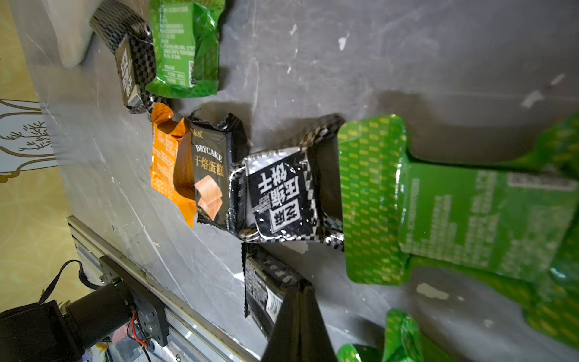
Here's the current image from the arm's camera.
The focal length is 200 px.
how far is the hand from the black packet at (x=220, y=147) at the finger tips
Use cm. I'd put it at 8.3 centimeters.
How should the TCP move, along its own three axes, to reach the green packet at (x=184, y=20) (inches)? Shift 2.4 inches to the left, 4.4 inches up and 3.0 inches forward.
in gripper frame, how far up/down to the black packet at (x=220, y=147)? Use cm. The up/down move of the end effector in its own frame that lines it up with the black packet at (x=220, y=147) is 5.2 centimeters up.
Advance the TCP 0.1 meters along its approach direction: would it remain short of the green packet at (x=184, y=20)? no
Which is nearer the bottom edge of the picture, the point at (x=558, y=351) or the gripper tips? The point at (x=558, y=351) is closer to the bottom edge than the gripper tips.
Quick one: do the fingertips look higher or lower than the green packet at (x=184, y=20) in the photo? In the photo, the fingertips appear lower than the green packet at (x=184, y=20).
